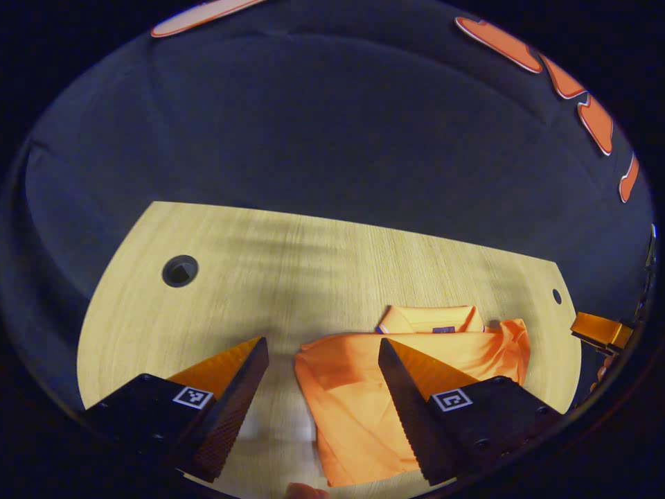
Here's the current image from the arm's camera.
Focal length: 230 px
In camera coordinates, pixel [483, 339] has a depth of 25 cm.
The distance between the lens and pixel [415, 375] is 9 cm.
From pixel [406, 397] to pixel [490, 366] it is 26 cm.
